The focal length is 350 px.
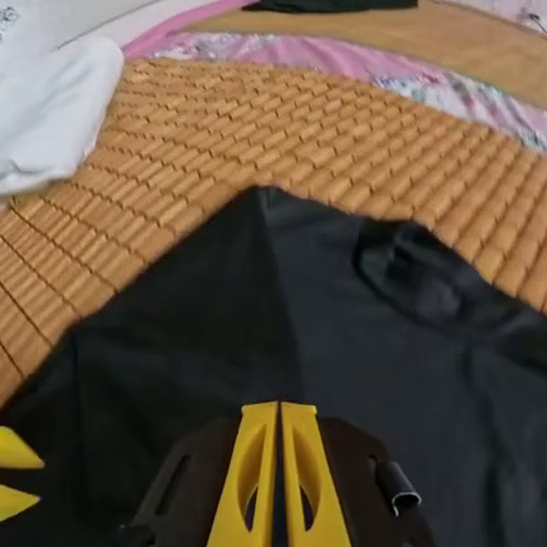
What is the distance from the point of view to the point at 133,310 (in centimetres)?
27.6

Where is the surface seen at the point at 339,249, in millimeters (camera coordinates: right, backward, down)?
(54, -296, -22)

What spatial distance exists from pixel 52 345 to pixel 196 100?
42.8 cm

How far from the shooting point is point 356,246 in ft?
0.966

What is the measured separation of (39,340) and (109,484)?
6.75 inches

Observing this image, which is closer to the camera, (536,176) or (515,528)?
(515,528)

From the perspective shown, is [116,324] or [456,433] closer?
[456,433]

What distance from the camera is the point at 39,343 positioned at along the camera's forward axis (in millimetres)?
286

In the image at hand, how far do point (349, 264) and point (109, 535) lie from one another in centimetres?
26.9

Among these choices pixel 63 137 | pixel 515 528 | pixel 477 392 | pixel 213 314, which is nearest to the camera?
pixel 515 528

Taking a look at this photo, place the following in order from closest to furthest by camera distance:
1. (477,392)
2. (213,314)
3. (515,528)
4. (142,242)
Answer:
(515,528)
(477,392)
(213,314)
(142,242)

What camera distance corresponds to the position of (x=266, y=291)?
0.891 feet

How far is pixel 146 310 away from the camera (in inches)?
10.74

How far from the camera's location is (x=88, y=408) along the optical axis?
222mm

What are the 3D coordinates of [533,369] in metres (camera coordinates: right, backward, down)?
(0.192, -0.212, 0.055)

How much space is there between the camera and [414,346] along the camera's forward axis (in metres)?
0.237

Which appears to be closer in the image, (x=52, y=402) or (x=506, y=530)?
(x=506, y=530)

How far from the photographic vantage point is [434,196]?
13.41 inches

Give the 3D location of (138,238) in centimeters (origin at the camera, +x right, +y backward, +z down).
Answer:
(-13.2, -34.6, -4.0)

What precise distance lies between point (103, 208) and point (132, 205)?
1.58 inches

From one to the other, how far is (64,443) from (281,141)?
0.383 metres

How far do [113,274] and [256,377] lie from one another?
0.185 m

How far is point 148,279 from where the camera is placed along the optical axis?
0.986 ft
